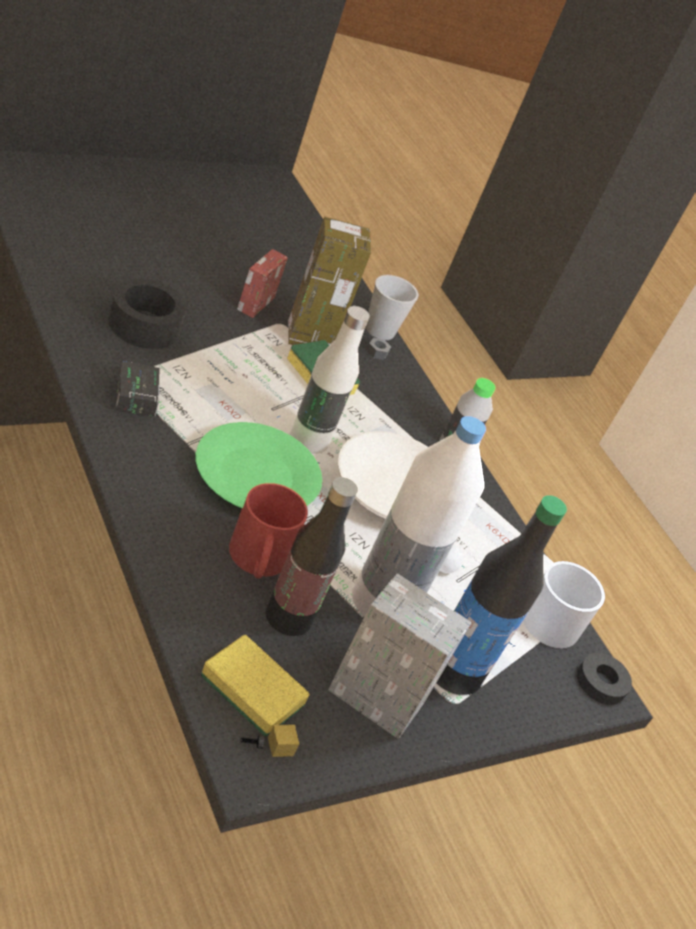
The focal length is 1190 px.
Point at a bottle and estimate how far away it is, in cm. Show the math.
Pixel: (425, 514)
Opposite edges: (393, 503), (457, 536)
Apparent span = √((457 − 393)² + (536 − 503)²) = 72 px
True span ≈ 8.6 cm
Depth = focal length × true span / apparent span = 1190 × 8.6 / 72 = 142.1 cm
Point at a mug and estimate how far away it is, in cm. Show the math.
Pixel: (262, 539)
Opposite edges: (245, 571), (287, 486)
Apparent span = √((287 − 245)² + (571 − 486)²) = 95 px
True span ≈ 11.9 cm
Depth = focal length × true span / apparent span = 1190 × 11.9 / 95 = 149.1 cm
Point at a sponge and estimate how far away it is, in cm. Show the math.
Pixel: (255, 685)
Opposite edges: (220, 651), (289, 717)
Apparent span = √((289 − 220)² + (717 − 651)²) = 95 px
True span ≈ 11.0 cm
Depth = focal length × true span / apparent span = 1190 × 11.0 / 95 = 137.8 cm
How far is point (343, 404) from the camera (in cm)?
165.4
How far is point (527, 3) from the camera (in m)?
4.55
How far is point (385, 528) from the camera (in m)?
1.44
